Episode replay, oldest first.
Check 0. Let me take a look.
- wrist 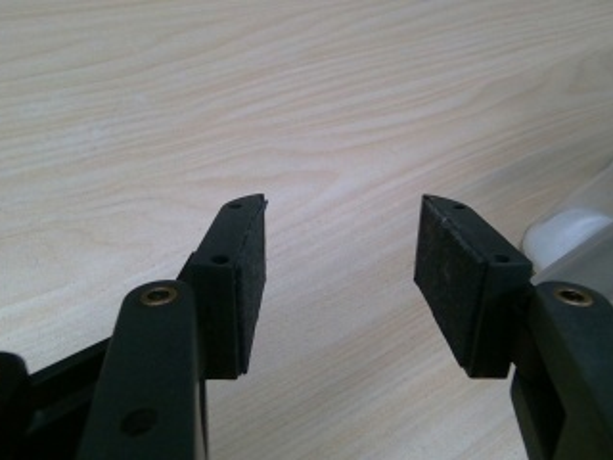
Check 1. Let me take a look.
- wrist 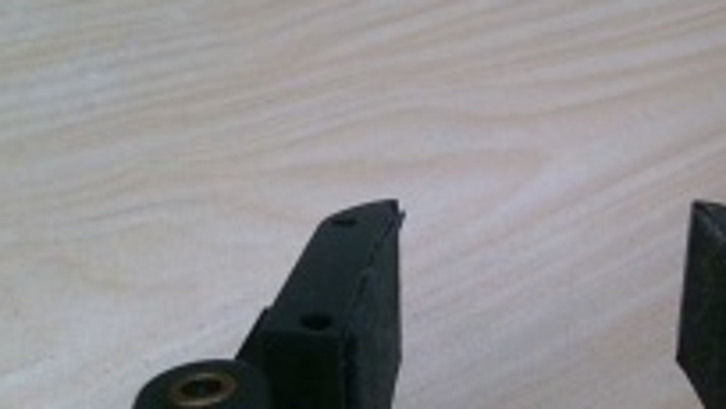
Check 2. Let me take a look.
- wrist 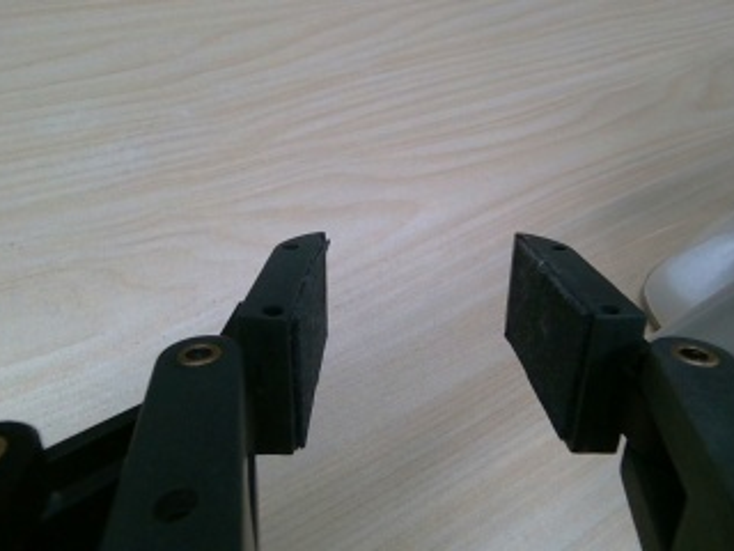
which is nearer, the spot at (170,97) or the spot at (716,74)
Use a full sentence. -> For the spot at (170,97) versus the spot at (716,74), closer to the camera is the spot at (170,97).
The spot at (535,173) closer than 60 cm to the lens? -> Yep.
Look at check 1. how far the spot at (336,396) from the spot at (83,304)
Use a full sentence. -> The distance of the spot at (336,396) from the spot at (83,304) is about 11.2 cm.
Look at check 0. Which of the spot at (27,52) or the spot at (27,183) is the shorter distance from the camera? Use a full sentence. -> Of the spot at (27,52) and the spot at (27,183), the one in front from the camera's view is the spot at (27,183).
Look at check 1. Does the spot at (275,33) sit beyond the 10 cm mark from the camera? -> Yep.
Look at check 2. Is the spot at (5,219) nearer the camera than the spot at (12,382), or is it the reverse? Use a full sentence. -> Of the spot at (5,219) and the spot at (12,382), the shallower in depth is the spot at (12,382).
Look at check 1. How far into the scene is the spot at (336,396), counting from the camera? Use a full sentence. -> The depth of the spot at (336,396) is 8.1 cm.
